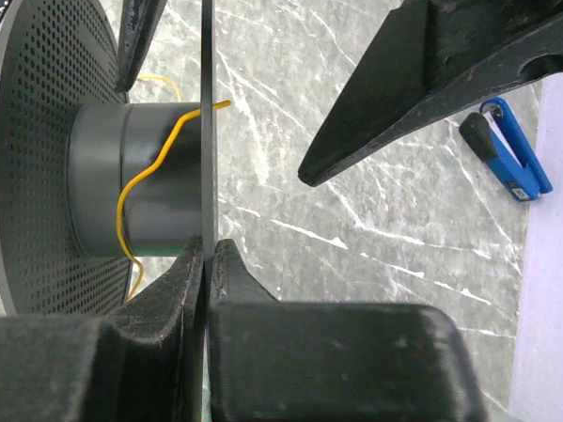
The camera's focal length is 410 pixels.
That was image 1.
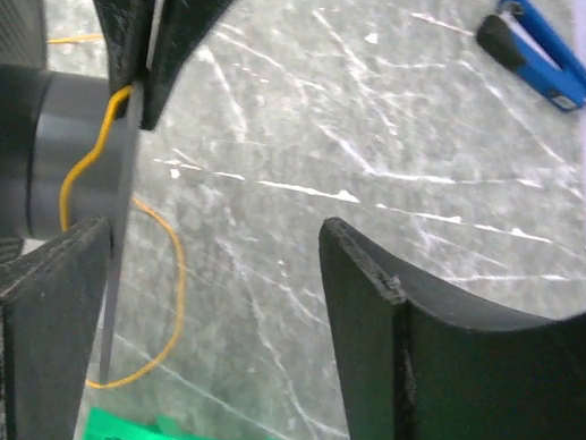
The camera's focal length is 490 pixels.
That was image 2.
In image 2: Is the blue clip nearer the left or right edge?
Right
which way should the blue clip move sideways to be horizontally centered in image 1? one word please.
Left
